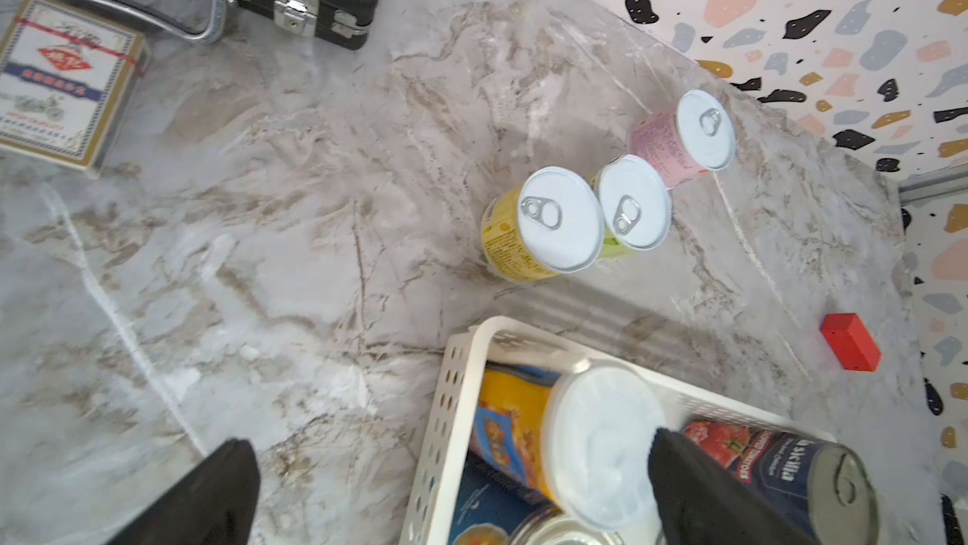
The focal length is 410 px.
From the lens, the flat printed card packet @ (51,83) is about 23.4 cm away.
Seen from the wrist camera, the flat printed card packet @ (51,83) is offset from the fingertips by 22.9 cm to the left.
In my own camera frame, to point at the flat printed card packet @ (51,83) I have to go up.
